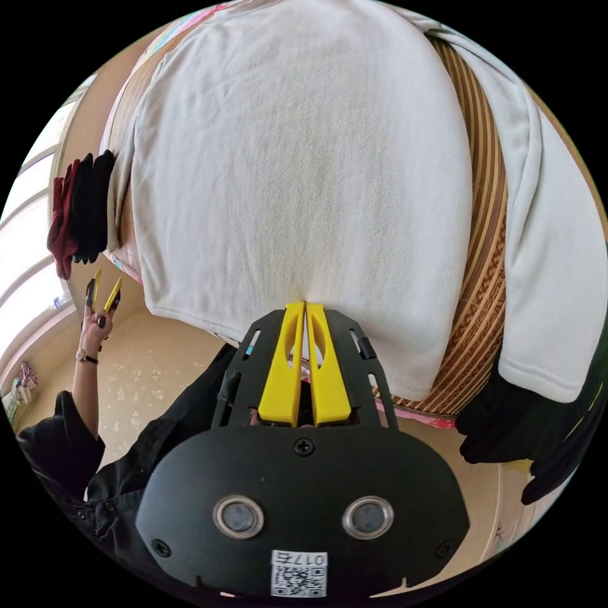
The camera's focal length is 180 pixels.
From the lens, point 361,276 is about 12 centimeters away.
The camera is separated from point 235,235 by 14 centimeters.
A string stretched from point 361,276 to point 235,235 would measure 11 centimeters.
